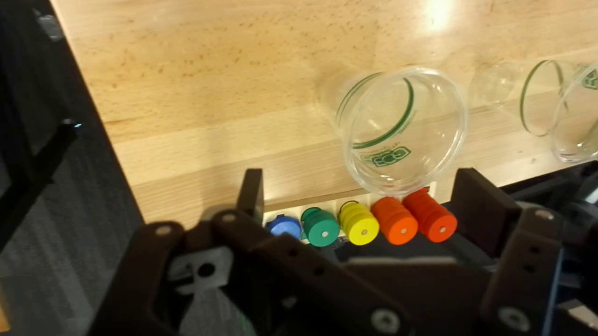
width (the cup at (397,111)) = 92 mm
